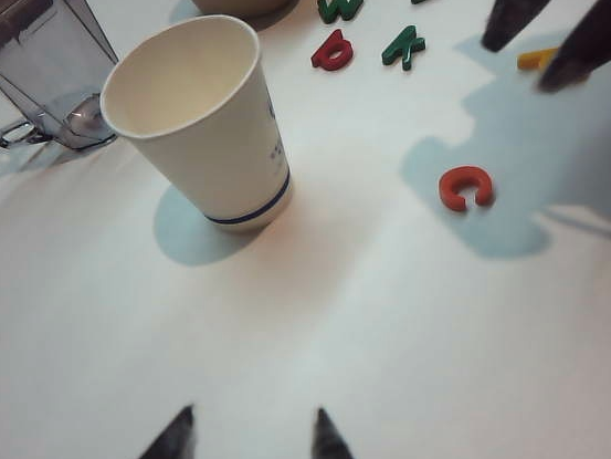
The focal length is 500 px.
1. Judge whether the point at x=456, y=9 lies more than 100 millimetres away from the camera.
yes
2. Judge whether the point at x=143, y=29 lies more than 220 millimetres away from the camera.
yes
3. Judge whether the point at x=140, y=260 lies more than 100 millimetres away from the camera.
yes
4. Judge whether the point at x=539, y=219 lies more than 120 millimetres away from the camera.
yes
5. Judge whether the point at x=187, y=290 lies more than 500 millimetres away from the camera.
no
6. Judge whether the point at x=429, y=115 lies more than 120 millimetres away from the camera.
yes
